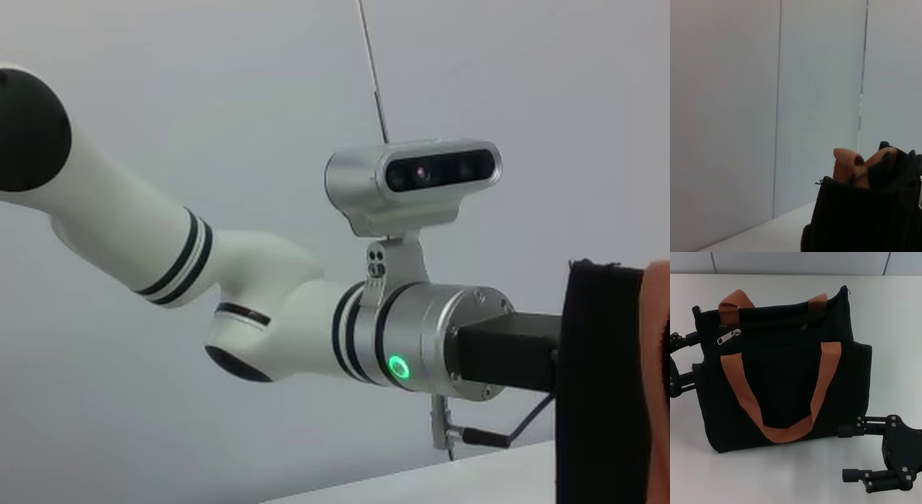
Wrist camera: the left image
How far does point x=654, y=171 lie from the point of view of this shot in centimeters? Around 86.2 centimeters.
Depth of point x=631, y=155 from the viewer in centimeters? Around 86.0 centimeters.
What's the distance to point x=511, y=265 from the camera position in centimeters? Around 85.9 centimeters.
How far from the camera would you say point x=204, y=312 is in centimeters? Around 83.1 centimeters.
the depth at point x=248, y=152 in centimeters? Around 83.2 centimeters.
